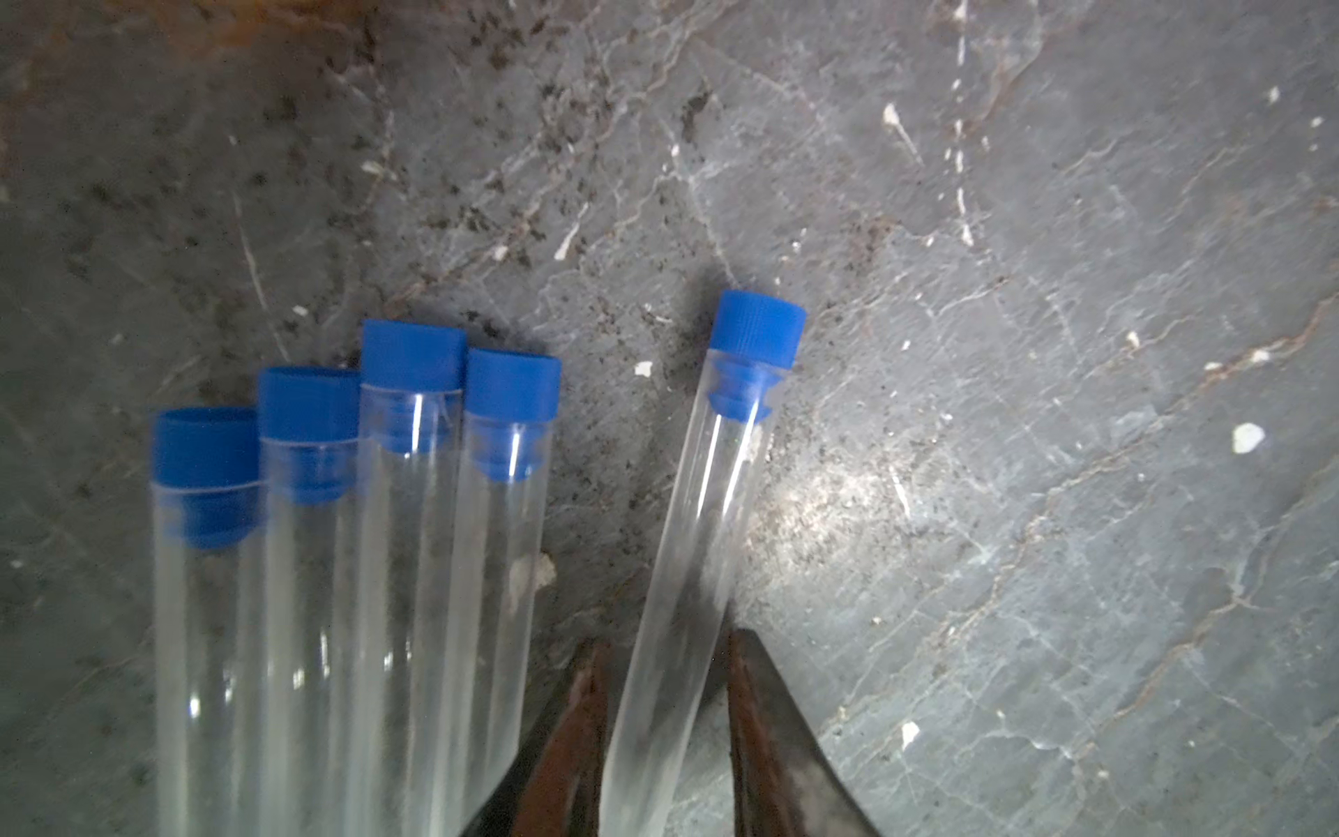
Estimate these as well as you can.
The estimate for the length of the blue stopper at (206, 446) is 23 millimetres.
